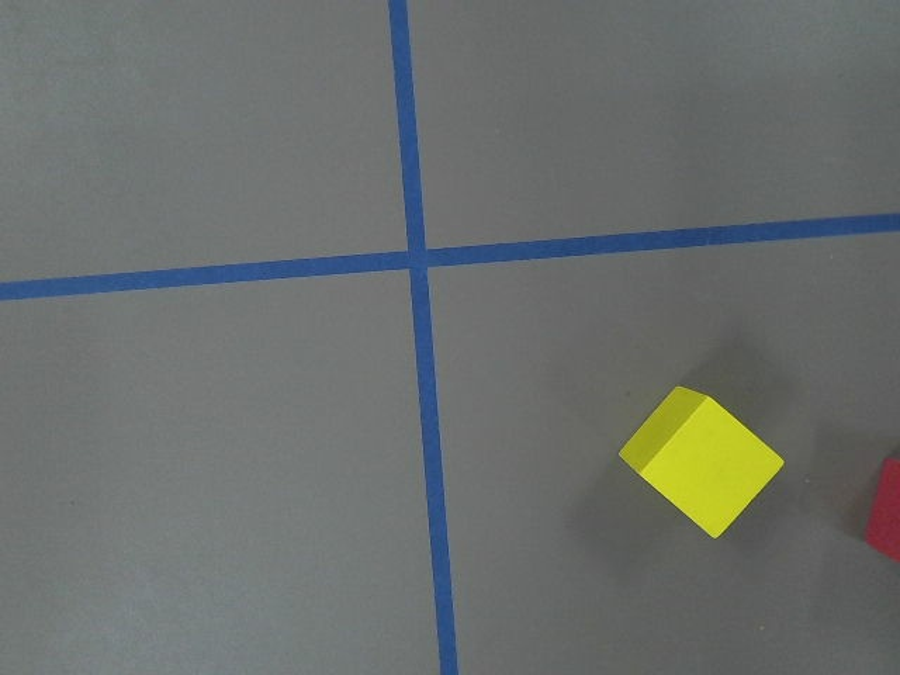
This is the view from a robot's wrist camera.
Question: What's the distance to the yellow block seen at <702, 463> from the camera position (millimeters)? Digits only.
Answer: 315

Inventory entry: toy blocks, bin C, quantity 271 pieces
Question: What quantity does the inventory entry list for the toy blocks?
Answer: 271 pieces

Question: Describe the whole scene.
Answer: A plain grey surface is divided by two blue lines that cross. A yellow block sits in the lower right section, and part of a red object shows at the right edge. The other three sections look empty.

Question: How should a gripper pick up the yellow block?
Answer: Turn the jaws to line up with two opposite sides of the block, then close them gently.

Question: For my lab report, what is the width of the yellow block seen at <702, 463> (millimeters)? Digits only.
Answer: 65

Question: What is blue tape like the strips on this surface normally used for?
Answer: Marking lines or masking areas

